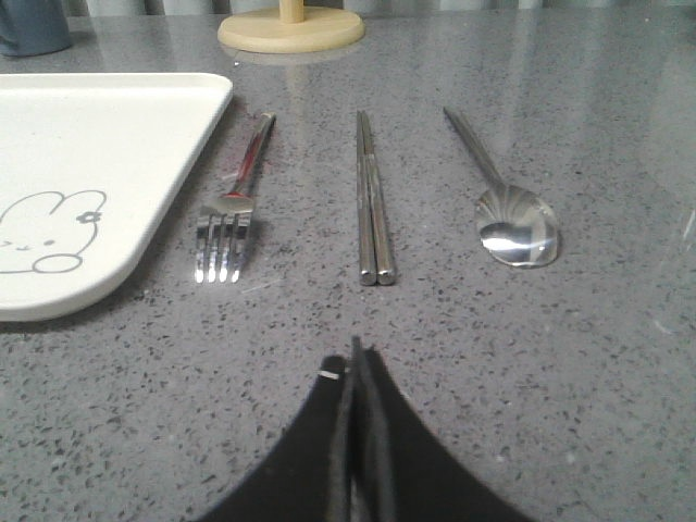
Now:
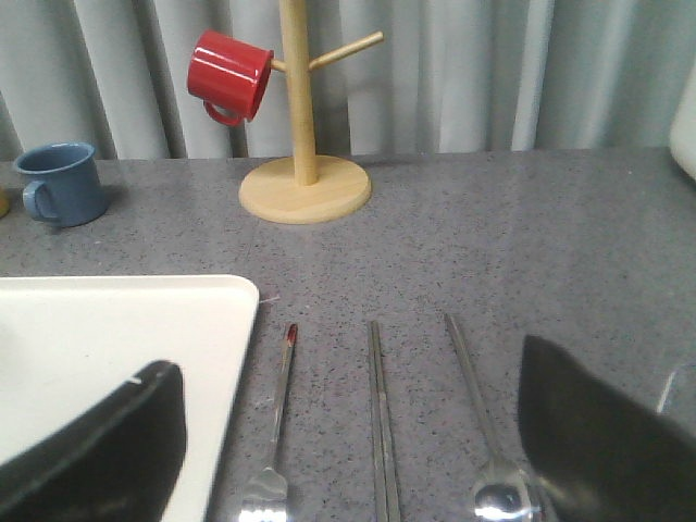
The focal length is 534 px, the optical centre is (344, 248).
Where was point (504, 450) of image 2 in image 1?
[510, 195]
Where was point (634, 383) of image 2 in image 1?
[661, 149]
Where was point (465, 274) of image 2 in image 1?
[468, 82]
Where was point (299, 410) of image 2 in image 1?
[274, 171]
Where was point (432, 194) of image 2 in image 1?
[431, 34]
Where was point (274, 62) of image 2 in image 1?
out of view
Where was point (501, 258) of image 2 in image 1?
[508, 72]
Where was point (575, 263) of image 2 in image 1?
[590, 74]
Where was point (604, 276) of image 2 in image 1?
[622, 82]
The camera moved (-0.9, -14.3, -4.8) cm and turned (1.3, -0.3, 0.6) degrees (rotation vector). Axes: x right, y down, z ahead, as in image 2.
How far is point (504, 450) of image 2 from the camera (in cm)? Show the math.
In image 1: (510, 195)
Lens distortion: small
With the camera's turn undone = (510, 195) rotated by (-1.3, 0.3, -0.6) degrees = (512, 205)
Disparity in y = 205 − 450 = -245 px
Pixels from centre = 205 − 248 = -43 px
Depth = (focal length × move down − pixels from centre × move ahead) / disparity = (534 × (-14.3) − (-43) × (-4.8)) / (-245) = (-7636.2 − 206.4) / (-245) = -7842.6 / (-245) = 32.0 cm
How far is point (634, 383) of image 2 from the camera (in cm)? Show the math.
In image 1: (661, 149)
Lens distortion: small
With the camera's turn undone = (661, 149) rotated by (-1.3, 0.3, -0.6) degrees = (663, 158)
Disparity in y = 158 − 383 = -225 px
Pixels from centre = 158 − 248 = -90 px
Depth = (focal length × move down − pixels from centre × move ahead) / disparity = (534 × (-14.3) − (-90) × (-4.8)) / (-225) = (-7636.2 − 432) / (-225) = -8068.2 / (-225) = 35.9 cm
